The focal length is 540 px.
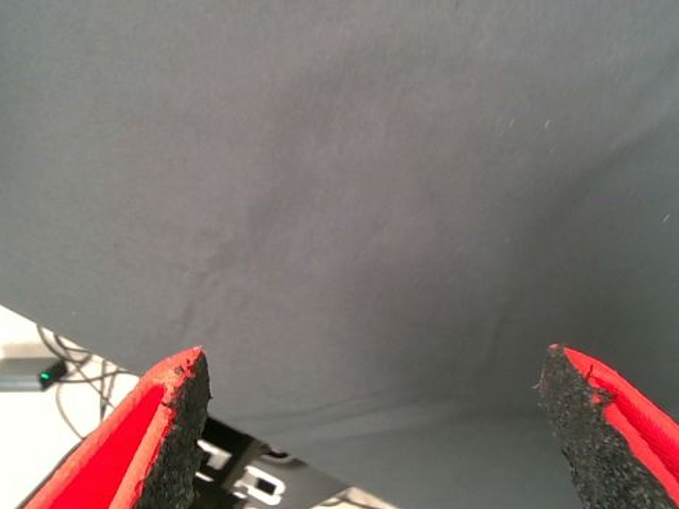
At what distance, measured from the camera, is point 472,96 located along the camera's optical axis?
0.187 m

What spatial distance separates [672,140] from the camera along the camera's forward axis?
177mm

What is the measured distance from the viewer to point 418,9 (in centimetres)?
18.3

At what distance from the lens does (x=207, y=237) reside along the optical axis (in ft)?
0.736

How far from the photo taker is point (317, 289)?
22.0 centimetres

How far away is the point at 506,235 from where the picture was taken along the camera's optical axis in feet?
0.646

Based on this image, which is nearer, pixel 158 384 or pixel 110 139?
pixel 158 384

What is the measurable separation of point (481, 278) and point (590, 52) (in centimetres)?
8.6

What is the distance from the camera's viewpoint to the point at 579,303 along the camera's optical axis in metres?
0.197

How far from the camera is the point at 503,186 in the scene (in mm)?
193

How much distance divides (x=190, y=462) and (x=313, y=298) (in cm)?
13.6

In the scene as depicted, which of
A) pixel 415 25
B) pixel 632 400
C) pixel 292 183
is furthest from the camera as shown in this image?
pixel 292 183

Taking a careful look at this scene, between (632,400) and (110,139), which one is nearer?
(632,400)

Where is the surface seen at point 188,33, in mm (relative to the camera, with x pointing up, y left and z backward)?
(86, 59, -204)

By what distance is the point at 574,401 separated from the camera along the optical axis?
88 millimetres

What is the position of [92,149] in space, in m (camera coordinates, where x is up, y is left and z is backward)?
(0.045, 0.106, -0.226)

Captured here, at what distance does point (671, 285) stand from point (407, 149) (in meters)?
0.104

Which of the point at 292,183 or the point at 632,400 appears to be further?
the point at 292,183

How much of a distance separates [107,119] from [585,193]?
7.47 inches

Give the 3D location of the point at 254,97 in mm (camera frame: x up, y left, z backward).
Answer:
(60, 33, -204)

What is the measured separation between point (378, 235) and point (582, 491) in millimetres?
132

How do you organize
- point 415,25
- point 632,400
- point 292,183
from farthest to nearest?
point 292,183 → point 415,25 → point 632,400

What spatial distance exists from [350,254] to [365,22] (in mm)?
86
